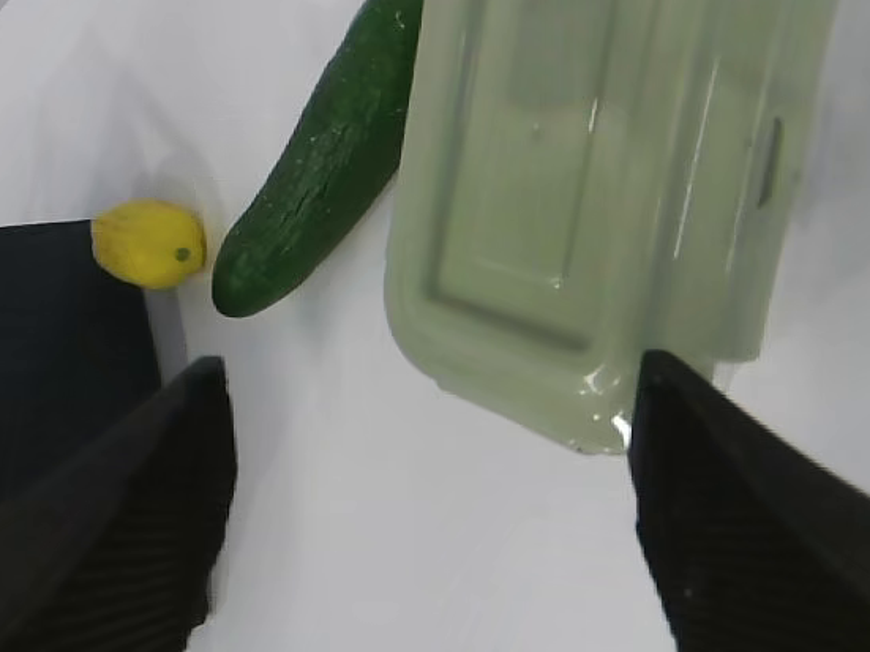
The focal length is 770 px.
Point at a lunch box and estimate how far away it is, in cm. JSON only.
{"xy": [603, 149], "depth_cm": 17.6}
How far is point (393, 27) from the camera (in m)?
0.268
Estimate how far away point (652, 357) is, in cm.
11.6
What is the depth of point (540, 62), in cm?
18.9
